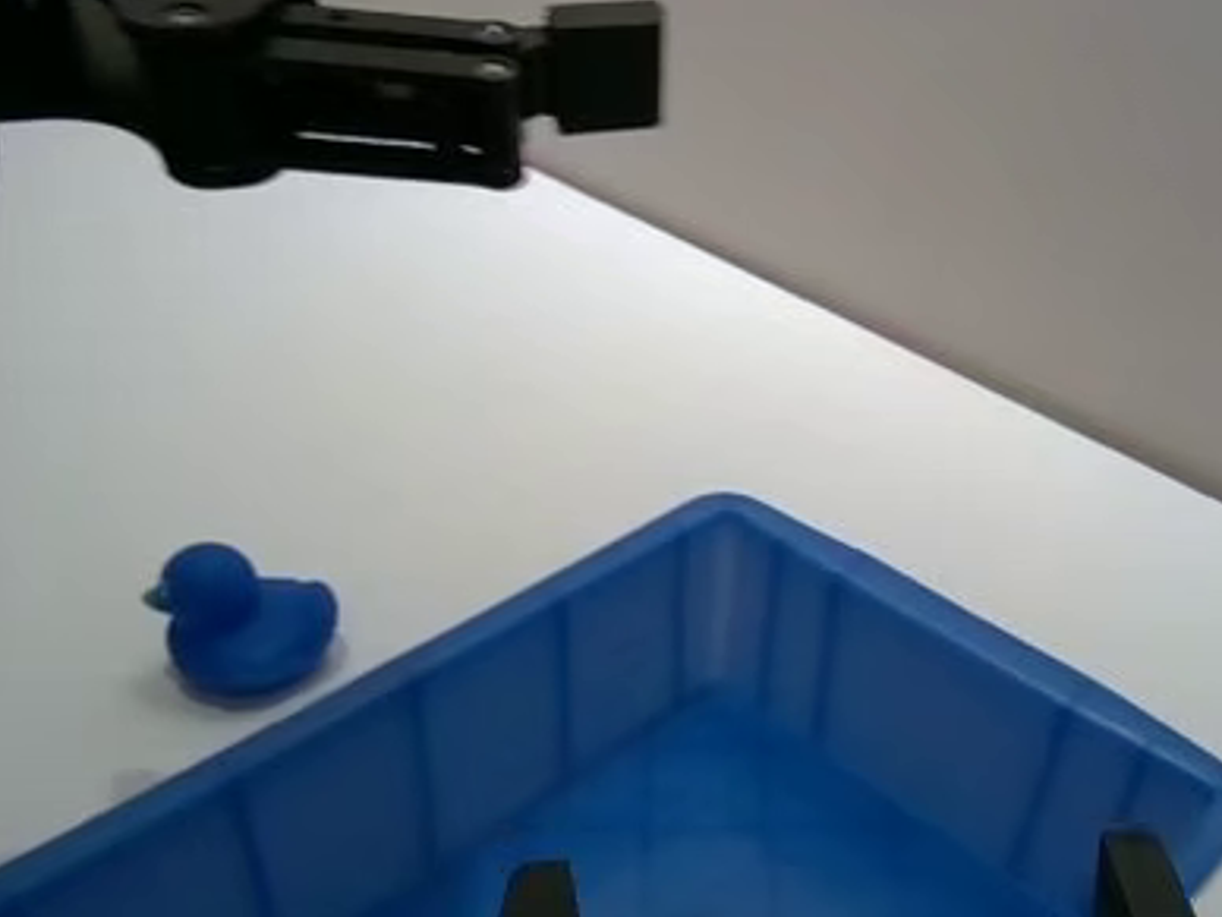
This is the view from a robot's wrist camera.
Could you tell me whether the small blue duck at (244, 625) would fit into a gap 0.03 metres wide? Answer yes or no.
No.
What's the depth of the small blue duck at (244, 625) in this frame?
14.9 inches.
